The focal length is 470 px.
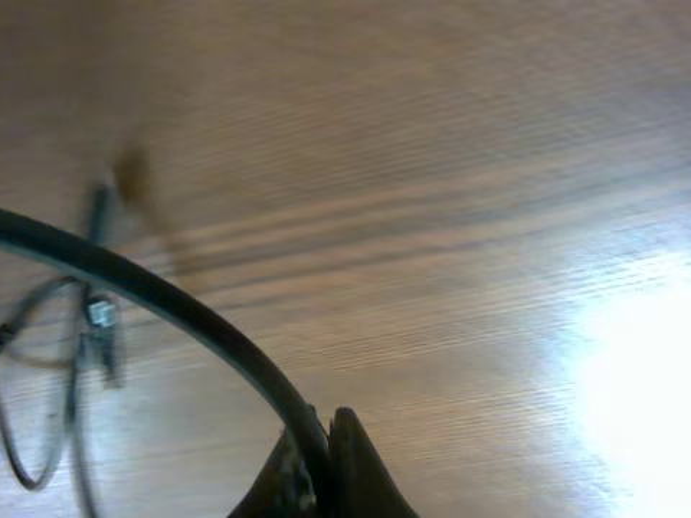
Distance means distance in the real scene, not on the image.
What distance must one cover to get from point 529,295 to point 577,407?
5.7cm

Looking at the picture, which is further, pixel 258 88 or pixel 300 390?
pixel 300 390

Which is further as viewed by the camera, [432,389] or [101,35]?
[432,389]

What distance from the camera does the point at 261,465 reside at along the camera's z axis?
0.730ft

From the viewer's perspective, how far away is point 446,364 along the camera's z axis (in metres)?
0.197

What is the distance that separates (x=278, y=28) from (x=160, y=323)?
12.9cm

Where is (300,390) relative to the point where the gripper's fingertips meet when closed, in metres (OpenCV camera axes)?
(-0.017, 0.024, 0.111)

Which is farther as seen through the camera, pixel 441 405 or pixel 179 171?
pixel 441 405

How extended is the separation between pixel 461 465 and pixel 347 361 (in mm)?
73

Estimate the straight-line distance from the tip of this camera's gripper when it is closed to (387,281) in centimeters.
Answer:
9.7

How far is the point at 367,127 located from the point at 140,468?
7.79 inches

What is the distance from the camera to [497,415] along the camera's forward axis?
0.666ft

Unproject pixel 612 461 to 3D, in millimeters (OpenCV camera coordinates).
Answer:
(116, 88, 206)

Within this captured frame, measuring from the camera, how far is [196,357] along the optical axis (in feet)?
0.673

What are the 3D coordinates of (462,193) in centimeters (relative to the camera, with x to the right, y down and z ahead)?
(4.3, -2.4, 17.3)

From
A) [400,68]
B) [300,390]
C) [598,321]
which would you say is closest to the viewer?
[400,68]

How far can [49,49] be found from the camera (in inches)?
6.56

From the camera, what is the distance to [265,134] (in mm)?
171

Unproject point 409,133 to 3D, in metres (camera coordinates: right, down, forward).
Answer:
(0.023, -0.045, 0.167)

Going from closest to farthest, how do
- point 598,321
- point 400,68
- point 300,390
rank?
point 400,68, point 598,321, point 300,390

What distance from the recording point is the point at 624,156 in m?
0.164

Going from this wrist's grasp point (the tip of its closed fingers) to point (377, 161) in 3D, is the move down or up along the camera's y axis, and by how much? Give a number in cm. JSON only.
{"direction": "up", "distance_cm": 7.0}

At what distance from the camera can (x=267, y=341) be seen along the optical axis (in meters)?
0.200

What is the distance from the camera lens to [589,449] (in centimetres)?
20.5

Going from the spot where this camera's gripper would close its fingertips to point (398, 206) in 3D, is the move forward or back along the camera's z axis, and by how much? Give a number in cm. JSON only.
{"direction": "forward", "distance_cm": 8.1}

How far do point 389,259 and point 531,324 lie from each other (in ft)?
0.206

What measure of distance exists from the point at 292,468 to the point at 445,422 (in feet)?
0.507
